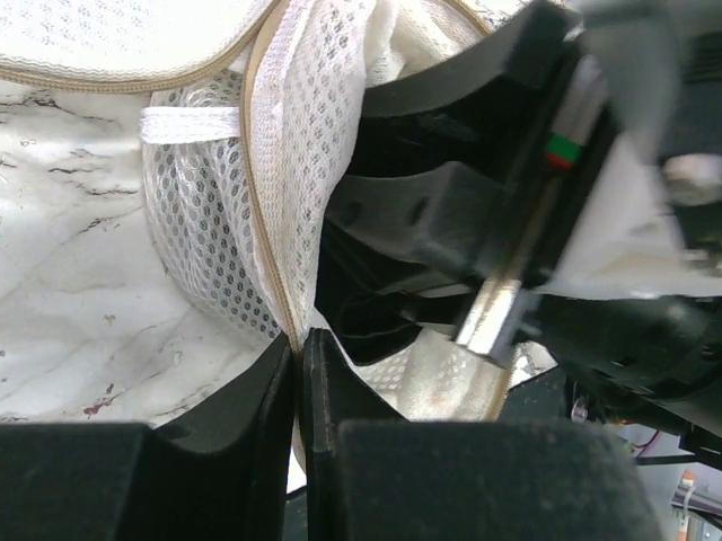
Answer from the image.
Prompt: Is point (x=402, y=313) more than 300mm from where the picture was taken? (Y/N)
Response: N

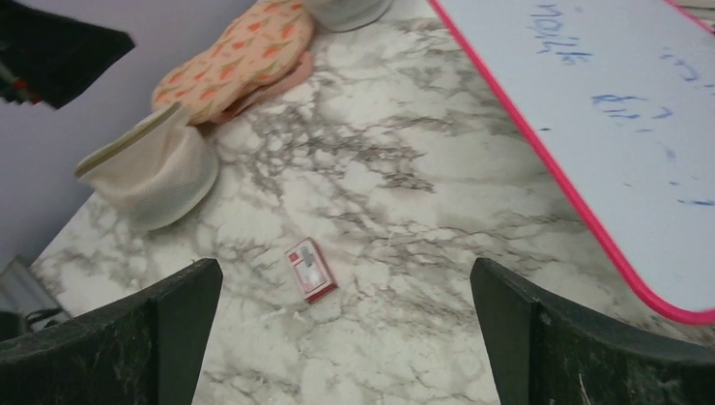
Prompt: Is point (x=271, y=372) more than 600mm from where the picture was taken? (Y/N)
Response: N

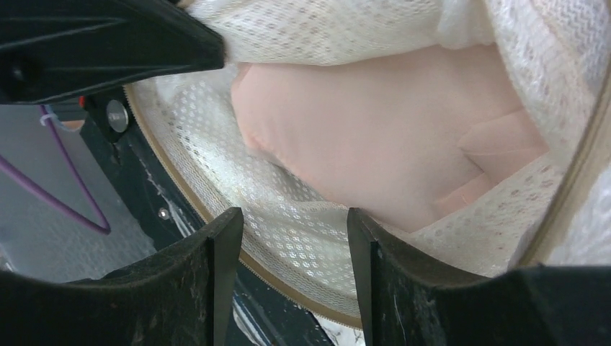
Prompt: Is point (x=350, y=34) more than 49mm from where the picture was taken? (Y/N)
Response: Y

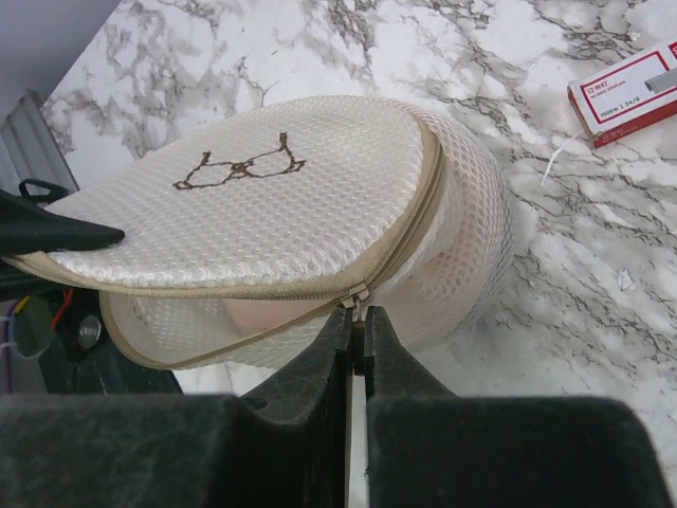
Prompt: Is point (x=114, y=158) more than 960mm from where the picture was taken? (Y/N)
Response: N

